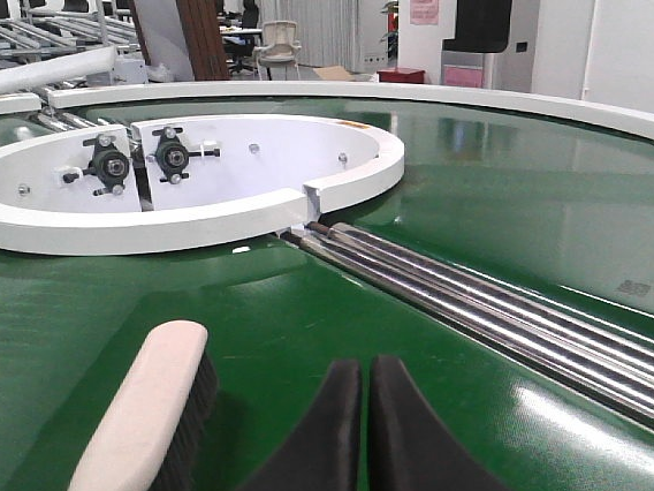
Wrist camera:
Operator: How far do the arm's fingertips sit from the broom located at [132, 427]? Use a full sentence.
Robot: Right now, the broom located at [132, 427] is 19.6 centimetres from the gripper tips.
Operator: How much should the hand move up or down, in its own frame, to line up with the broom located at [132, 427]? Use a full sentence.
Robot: The gripper's vertical error to the broom located at [132, 427], expressed in its own frame, is 10.3 centimetres down.
